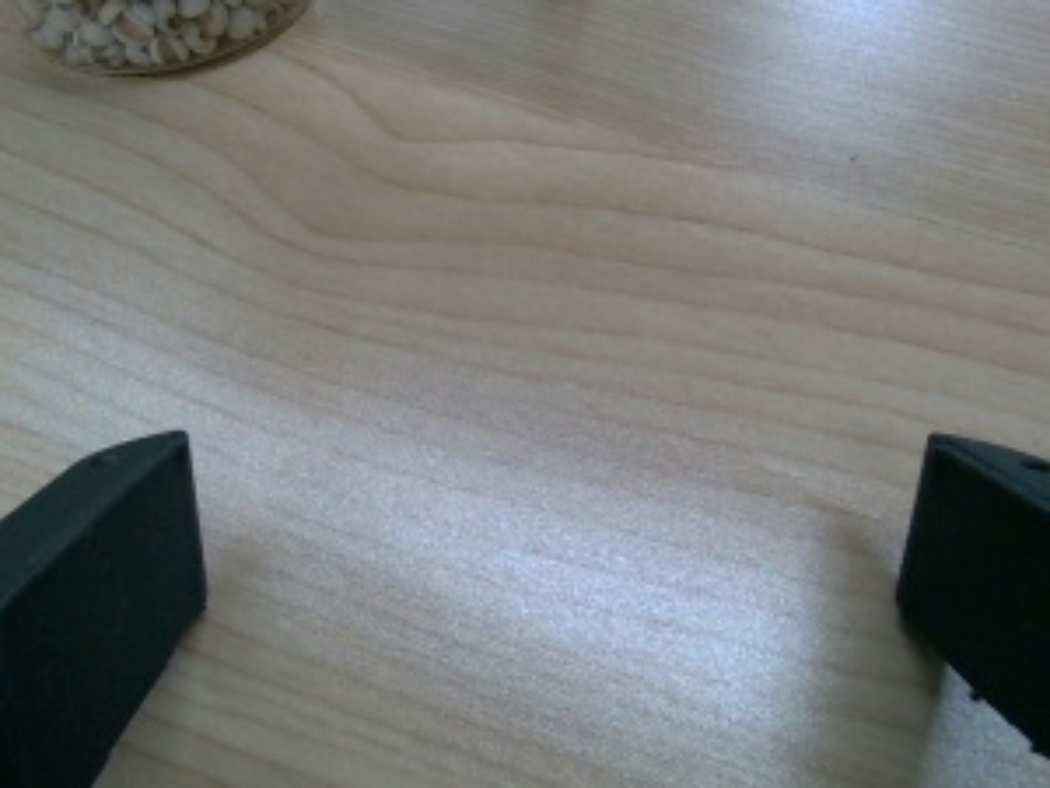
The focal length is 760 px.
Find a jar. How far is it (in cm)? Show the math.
Pixel: (103, 36)
Endpoints: (29, 38), (274, 38)
Size in pixels = 274 - 29 = 245 px
Physical size: about 4.5 cm
Depth = focal length * physical size / size in pixels = 760 * 4.5 / 245 = 14.0 cm
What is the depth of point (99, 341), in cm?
11.7
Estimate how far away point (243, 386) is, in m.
0.113
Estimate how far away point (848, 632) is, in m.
0.096
